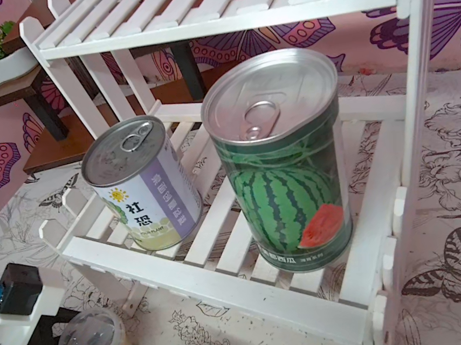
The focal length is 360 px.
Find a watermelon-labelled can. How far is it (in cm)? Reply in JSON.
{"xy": [273, 103], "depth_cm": 19.6}
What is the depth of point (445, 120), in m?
0.456
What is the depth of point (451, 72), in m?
0.499
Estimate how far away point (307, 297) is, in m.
0.237
